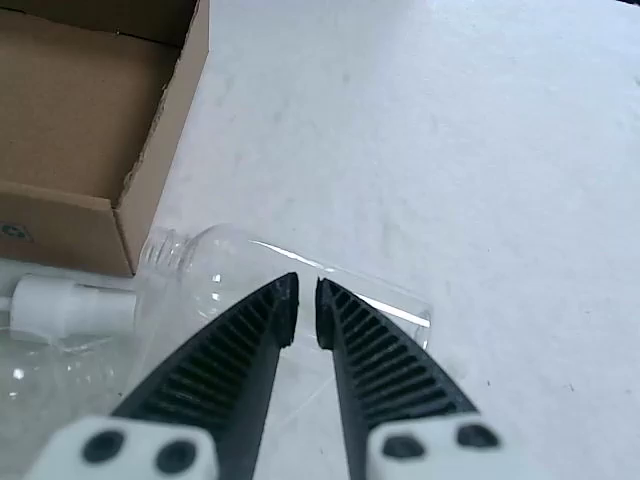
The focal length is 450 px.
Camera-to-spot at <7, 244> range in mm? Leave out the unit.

173

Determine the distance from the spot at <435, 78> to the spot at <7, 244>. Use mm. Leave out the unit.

261

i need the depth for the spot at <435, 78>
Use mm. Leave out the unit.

306

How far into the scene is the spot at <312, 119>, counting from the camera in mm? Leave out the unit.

261

